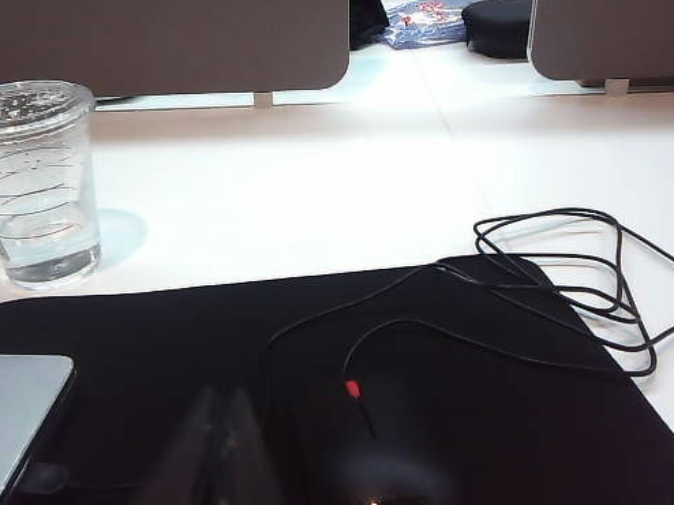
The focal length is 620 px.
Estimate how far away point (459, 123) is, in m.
0.655
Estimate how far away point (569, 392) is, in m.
0.309
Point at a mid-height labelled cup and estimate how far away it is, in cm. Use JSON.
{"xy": [25, 184], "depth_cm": 38.2}
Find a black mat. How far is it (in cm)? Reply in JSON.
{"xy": [468, 397], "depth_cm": 31.0}
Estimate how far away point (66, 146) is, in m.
0.387
